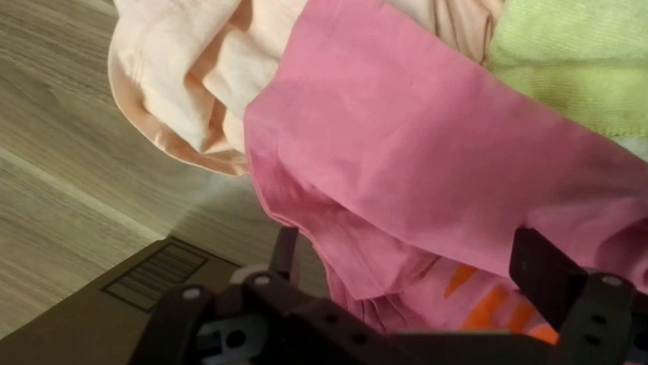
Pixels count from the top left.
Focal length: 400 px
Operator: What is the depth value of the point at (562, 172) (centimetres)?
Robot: 17.0
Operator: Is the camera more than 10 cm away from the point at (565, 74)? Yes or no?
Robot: Yes.
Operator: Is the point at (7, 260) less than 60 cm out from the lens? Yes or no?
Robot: Yes.
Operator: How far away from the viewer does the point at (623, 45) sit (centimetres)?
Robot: 16.5
